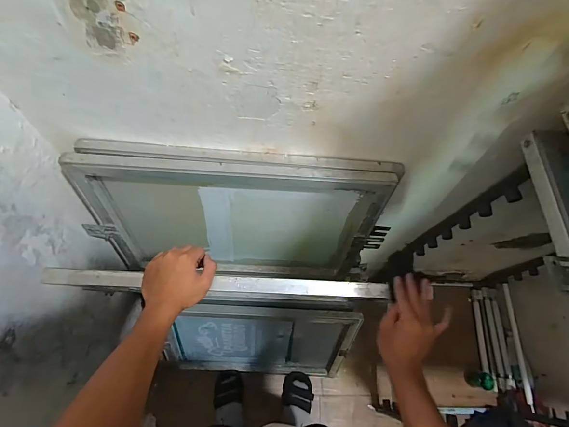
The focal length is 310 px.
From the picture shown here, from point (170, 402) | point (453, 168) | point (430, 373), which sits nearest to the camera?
point (453, 168)

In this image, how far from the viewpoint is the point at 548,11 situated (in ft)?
1.218

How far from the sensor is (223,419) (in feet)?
3.726

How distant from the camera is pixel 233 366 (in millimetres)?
1232

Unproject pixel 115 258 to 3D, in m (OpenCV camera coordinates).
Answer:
(-0.500, 0.132, 0.905)

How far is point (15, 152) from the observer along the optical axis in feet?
1.811

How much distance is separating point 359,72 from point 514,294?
4.226 ft

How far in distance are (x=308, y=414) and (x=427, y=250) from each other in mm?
836

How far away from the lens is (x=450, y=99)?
49.1cm

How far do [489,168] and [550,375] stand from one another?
3.448 ft

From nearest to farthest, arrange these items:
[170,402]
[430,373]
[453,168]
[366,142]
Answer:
[366,142] < [453,168] < [170,402] < [430,373]

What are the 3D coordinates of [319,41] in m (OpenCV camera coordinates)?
(0.048, -0.231, 0.413)

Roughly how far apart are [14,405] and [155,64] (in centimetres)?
65.6

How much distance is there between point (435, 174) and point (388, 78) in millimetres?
309

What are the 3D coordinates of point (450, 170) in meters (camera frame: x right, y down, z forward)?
(0.365, -0.095, 0.674)

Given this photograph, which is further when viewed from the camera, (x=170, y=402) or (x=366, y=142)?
(x=170, y=402)

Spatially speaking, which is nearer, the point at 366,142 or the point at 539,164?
the point at 539,164

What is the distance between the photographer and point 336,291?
53.5 cm

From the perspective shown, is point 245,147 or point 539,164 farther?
point 245,147

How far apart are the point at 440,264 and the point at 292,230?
0.848m

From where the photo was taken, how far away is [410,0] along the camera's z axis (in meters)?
0.365

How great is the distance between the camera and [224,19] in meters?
0.391

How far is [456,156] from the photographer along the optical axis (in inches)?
24.76
